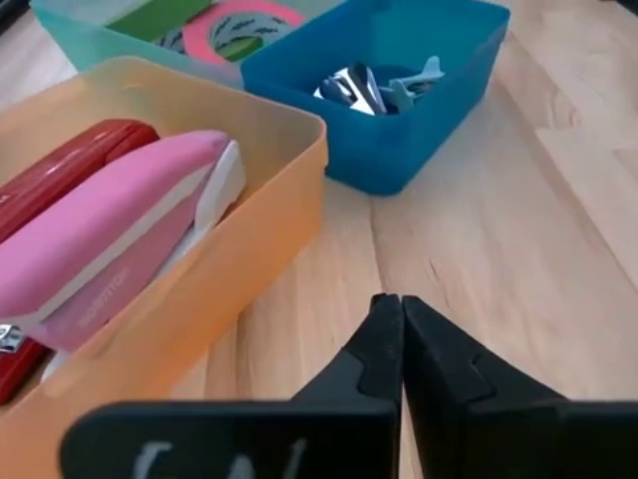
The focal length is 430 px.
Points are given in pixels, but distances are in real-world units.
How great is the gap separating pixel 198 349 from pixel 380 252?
112 mm

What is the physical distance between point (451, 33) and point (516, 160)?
0.430 feet

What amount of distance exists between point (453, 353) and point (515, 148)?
27.9cm

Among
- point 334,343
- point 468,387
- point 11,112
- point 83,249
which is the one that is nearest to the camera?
point 468,387

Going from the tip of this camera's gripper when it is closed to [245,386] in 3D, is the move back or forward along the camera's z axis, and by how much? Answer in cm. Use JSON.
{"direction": "forward", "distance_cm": 9.8}

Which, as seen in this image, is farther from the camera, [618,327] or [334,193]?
[334,193]

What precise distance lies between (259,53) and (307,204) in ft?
0.406

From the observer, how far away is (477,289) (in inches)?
8.83

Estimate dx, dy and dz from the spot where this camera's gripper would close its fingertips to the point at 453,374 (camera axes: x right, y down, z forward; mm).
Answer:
(-1, 1, -43)

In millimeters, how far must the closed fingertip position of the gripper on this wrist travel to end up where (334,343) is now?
113

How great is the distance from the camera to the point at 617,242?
0.225 m

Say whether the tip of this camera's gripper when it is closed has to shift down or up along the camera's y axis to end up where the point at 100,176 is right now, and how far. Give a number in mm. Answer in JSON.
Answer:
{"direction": "up", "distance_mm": 50}

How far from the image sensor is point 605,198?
253 millimetres

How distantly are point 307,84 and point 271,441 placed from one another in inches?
13.32

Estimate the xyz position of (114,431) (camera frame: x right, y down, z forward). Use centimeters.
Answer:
(-1.6, 1.5, 3.6)

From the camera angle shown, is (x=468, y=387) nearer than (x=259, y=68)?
Yes

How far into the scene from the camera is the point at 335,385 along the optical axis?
0.205 feet

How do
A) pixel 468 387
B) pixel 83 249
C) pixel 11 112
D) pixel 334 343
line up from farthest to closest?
pixel 11 112
pixel 334 343
pixel 83 249
pixel 468 387

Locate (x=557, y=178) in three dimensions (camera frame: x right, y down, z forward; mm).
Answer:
(161, -41, 276)

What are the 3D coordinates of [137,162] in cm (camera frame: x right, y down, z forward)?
(-9.1, -3.9, 22.8)

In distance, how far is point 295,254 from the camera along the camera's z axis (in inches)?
10.07

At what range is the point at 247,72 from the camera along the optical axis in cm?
29.0

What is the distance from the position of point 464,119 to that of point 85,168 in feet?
0.873

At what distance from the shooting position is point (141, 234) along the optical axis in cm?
21.5

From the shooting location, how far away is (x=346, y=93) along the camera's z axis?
13.03 inches

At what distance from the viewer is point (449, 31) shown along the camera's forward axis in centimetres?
35.1
